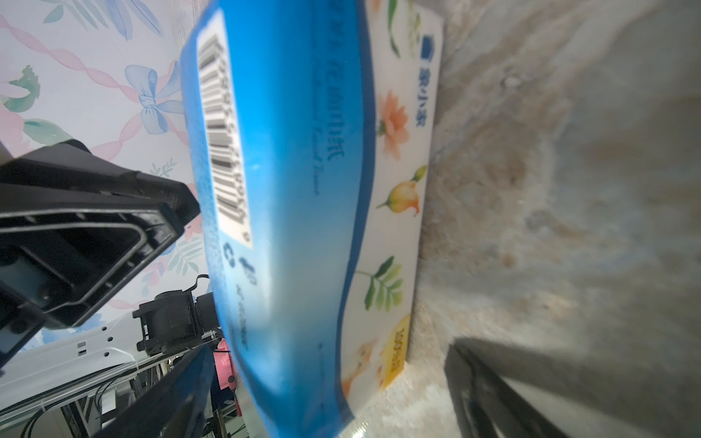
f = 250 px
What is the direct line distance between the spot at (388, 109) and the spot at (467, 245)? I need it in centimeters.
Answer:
5.2 cm.
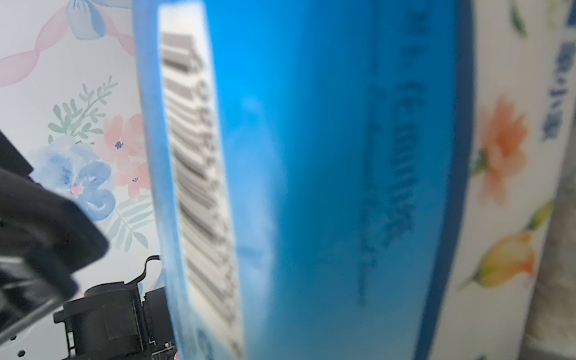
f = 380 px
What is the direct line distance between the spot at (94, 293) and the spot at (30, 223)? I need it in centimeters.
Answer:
42.3 cm.
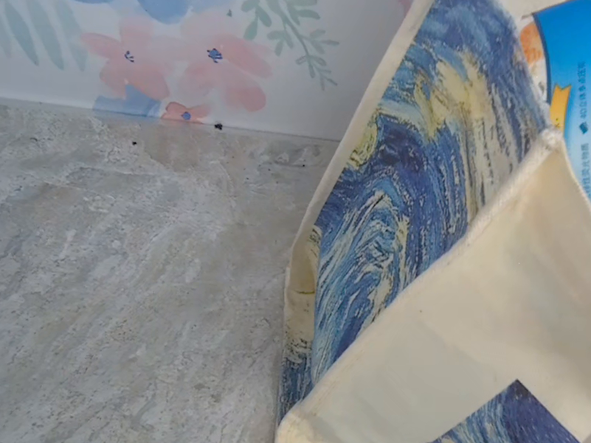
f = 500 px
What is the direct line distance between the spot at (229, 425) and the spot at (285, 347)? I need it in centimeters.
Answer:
6.3 cm.
